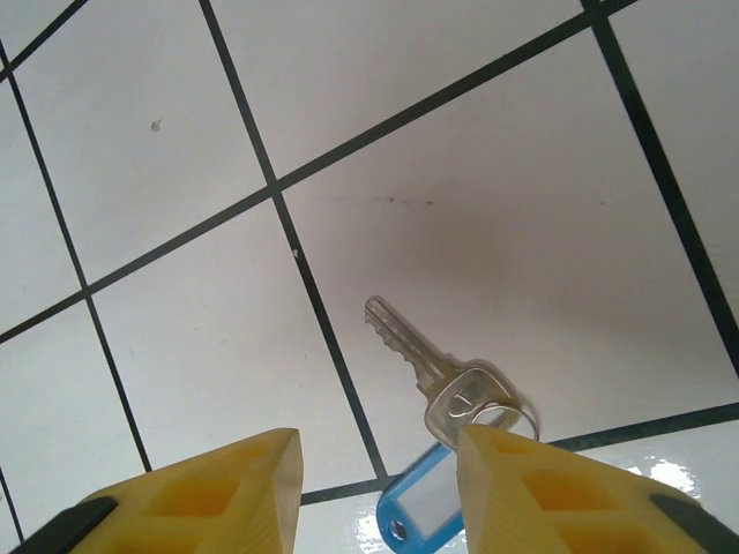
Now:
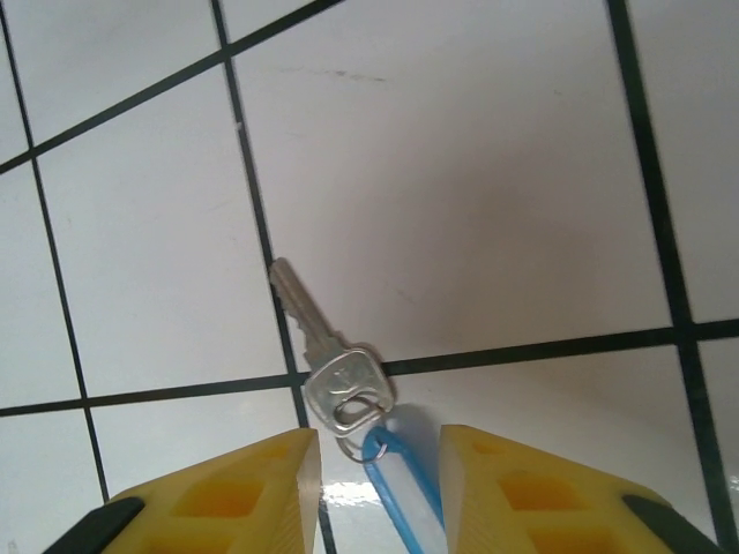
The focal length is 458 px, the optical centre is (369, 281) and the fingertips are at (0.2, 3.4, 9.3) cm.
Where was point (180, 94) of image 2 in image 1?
[232, 227]
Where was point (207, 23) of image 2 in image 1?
[253, 164]
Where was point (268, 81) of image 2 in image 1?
[320, 211]
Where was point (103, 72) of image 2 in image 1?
[150, 213]
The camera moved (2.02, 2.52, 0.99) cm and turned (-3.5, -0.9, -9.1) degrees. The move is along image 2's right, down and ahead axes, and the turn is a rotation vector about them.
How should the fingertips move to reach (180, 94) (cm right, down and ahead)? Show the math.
Same point in image 1: (232, 227)
Lens distortion: small
With the camera's turn undone = (232, 227) rotated by (3.5, 0.9, 9.1) degrees = (251, 178)
Parallax in y = 178 - 94 = 84 px
Pixels from centre = 178 - 281 = -103 px
Depth = (focal length · move down - pixels from centre · move ahead) / parallax = (458 · 2.52 - (-103) · 0.99) / 84 = (1154.16 - (-101.97)) / 84 = 1256.13 / 84 = 15.0 cm
Right of the camera = (x - centre x) · depth / focal length = (180 - 369) · 15.0 / 458 = -6.2 cm
Down from the camera = (y - centre y) · depth / focal length = (94 - 281) · 15.0 / 458 = -6.1 cm
Offset = (right, down, depth) - fingertips = (-6.2, -6.1, 15.0) - (0.2, 3.4, 9.3) = (-6.4, -9.5, 5.7) cm
Between the fingers? no
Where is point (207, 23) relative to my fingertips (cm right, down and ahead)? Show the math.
Same point in image 1: (253, 164)
Lens distortion: small
With the camera's turn undone = (253, 164) rotated by (3.5, 0.9, 9.1) degrees = (281, 118)
Parallax in y = 118 - 23 = 95 px
Pixels from centre = 118 - 281 = -163 px
Depth = (focal length · move down - pixels from centre · move ahead) / parallax = (458 · 2.52 - (-163) · 0.99) / 95 = (1154.16 - (-161.37)) / 95 = 1315.53 / 95 = 13.8 cm
Right of the camera = (x - centre x) · depth / focal length = (207 - 369) · 13.8 / 458 = -4.9 cm
Down from the camera = (y - centre y) · depth / focal length = (23 - 281) · 13.8 / 458 = -7.8 cm
Offset = (right, down, depth) - fingertips = (-4.9, -7.8, 13.8) - (0.2, 3.4, 9.3) = (-5.1, -11.2, 4.5) cm
Between the fingers? no
